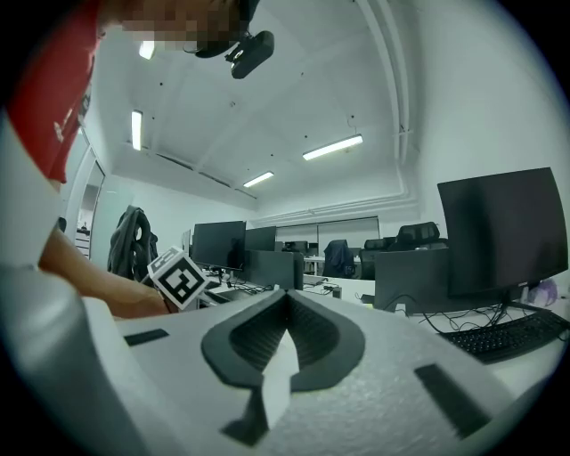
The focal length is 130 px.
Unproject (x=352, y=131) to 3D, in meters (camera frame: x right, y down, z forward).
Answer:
(1.353, -1.922, 2.258)

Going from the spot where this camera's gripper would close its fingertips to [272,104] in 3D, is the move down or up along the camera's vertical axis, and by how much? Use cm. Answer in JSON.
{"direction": "up", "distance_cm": 217.3}

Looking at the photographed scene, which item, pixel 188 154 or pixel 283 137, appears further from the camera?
pixel 188 154

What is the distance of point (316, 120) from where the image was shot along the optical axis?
7.121ft

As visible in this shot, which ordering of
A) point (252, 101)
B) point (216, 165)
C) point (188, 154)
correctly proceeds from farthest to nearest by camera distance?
point (216, 165)
point (188, 154)
point (252, 101)

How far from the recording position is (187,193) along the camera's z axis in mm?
3527

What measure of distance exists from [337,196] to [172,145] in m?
4.626

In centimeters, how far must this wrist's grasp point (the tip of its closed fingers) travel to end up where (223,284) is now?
94.0

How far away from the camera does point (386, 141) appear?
2223mm

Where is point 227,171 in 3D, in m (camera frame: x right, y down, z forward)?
(-1.943, -1.792, 4.092)

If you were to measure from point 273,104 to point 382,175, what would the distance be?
2795 millimetres

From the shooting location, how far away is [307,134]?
2551 mm

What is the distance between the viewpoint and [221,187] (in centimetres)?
446.3

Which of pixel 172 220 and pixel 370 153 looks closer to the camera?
pixel 370 153

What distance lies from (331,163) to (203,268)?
363.4 centimetres

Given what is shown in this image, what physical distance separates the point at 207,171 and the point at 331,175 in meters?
3.891

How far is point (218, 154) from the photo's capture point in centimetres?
323.8

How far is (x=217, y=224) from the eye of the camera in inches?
40.00

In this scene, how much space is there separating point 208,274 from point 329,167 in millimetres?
3754

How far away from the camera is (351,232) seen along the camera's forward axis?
331.7 centimetres

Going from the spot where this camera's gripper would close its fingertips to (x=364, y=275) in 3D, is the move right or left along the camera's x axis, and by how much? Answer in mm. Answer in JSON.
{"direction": "right", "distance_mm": 1179}

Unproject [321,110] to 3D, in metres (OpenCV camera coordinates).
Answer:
(0.645, -2.054, 1.940)

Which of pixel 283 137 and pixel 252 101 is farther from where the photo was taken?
pixel 283 137

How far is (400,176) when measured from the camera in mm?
2129

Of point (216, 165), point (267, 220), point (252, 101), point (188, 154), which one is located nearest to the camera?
point (252, 101)

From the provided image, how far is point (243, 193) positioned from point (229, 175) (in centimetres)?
104.7

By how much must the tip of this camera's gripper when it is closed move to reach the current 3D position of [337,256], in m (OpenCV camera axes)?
(0.729, 0.376, 1.669)
